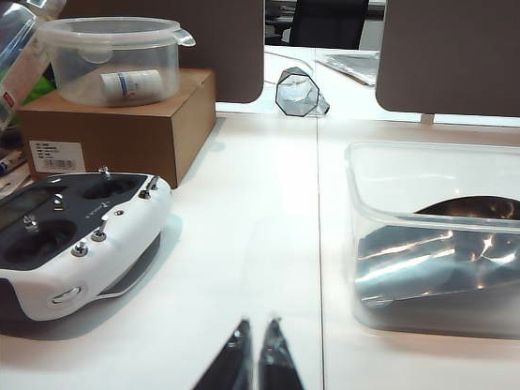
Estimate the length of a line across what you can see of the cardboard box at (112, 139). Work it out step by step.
Physical span: about 25.6 cm
Opposite edges: (26, 154), (214, 122)
Span in pixels = sqrt((214 - 26)^2 + (154 - 122)^2) = 191 px
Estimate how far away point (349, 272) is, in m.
0.384
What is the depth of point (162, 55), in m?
0.499
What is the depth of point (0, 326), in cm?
30.9
